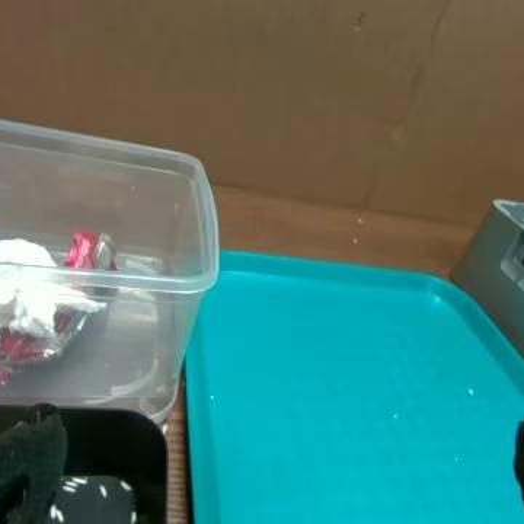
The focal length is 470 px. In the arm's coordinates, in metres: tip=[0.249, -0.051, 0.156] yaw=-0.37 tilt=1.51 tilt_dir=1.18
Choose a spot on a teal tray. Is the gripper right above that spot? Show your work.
Teal tray: pixel (364, 386)
Going straight down, the gripper lands: below the image
Gap right in the image ≈ 0.106 m
Gap up in the image ≈ 0.201 m
Image right, in the arm's axes = (cos(yaw), sin(yaw)) = (cos(-0.37), sin(-0.37)) = (0.932, -0.362)
Image up, in the arm's axes = (-sin(yaw), cos(yaw)) = (0.362, 0.932)
Move = gap right * image right + gap up * image up = 0.106 * (0.932, -0.362) + 0.201 * (0.362, 0.932) = (0.172, 0.149) m
Target = tip + move = (0.249, -0.051) + (0.172, 0.149) = (0.421, 0.098) m
Length of the move = sqrt(0.172^2 + 0.149^2) = 0.228 m
Lined up (within 0.02 m)? 0.228 >= 0.02, so no
